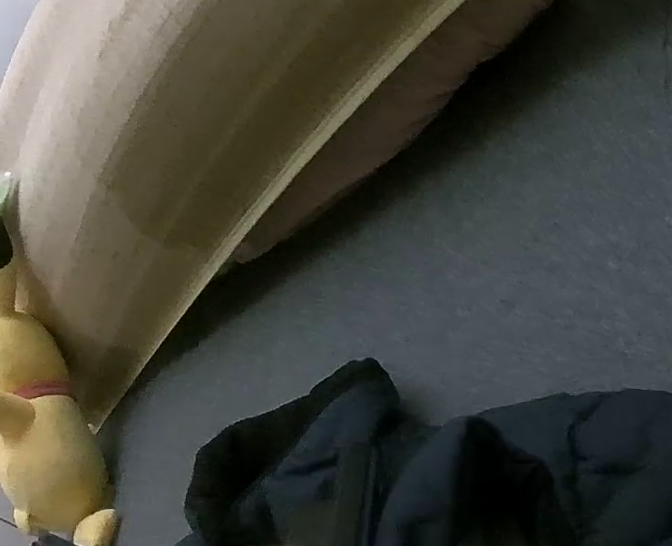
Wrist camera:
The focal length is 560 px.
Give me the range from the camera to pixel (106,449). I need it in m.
0.709 metres
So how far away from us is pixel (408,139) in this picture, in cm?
52.6 centimetres
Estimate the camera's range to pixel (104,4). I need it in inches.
19.5 inches
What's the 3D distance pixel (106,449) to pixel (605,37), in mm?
767 millimetres
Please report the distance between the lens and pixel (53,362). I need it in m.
0.657 metres
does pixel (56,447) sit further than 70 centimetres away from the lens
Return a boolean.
false
